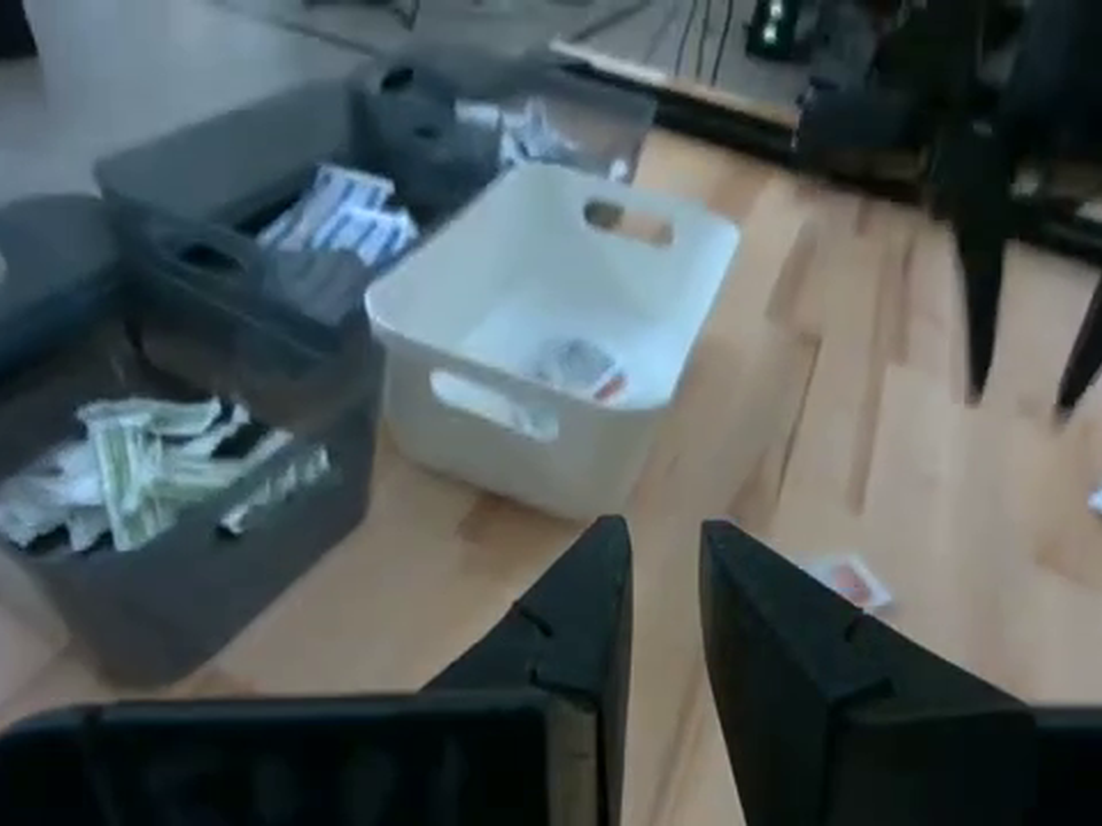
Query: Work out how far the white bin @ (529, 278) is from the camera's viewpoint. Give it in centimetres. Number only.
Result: 41.0
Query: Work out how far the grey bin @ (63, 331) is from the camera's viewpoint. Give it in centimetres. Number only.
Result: 33.7
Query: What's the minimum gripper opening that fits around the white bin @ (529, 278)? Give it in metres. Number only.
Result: 0.151
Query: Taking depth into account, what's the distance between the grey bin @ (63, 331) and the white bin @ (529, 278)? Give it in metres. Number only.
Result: 0.223
